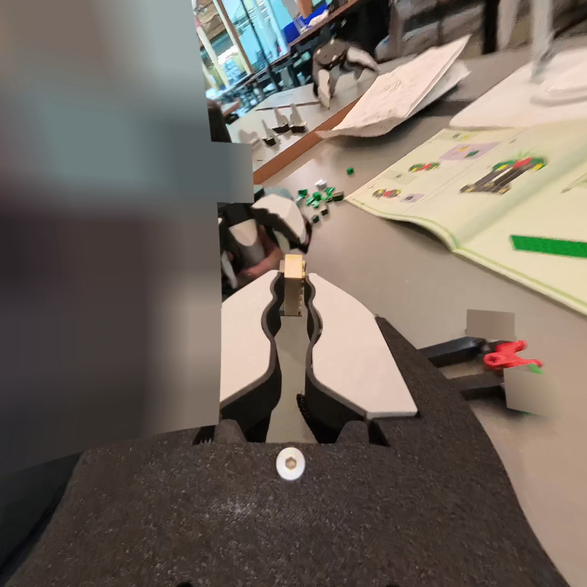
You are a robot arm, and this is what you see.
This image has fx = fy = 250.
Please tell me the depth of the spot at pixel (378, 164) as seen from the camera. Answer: About 38.1 cm.
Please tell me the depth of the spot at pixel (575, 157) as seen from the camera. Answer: About 21.1 cm.
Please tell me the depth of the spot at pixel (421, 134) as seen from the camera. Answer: About 37.9 cm.
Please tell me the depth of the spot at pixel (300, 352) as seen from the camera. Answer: About 22.8 cm.
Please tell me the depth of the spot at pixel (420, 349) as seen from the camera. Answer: About 16.3 cm.
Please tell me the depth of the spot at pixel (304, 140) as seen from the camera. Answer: About 57.2 cm.
